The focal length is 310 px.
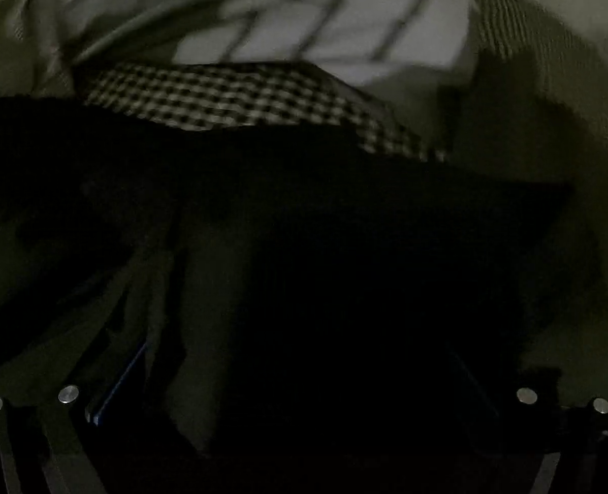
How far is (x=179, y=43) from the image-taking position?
190 millimetres

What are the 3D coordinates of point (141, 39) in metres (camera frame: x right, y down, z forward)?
(-0.130, -0.167, 0.185)

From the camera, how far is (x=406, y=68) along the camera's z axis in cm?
18.7

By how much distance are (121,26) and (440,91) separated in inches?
10.09

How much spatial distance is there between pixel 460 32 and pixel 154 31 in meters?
0.24

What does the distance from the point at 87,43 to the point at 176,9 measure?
0.322ft

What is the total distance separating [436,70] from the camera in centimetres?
18.5

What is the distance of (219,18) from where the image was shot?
0.563 feet

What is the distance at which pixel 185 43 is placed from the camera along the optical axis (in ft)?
0.62

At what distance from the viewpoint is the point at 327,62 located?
19.2cm

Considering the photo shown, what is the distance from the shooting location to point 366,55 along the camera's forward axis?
183 millimetres

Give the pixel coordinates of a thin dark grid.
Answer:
[350, 16]

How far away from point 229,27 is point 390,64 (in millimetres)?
118

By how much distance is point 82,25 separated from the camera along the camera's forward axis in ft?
0.55

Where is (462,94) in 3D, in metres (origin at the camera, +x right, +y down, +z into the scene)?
(0.119, -0.112, 0.190)

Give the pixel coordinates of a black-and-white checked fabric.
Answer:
(223, 102)
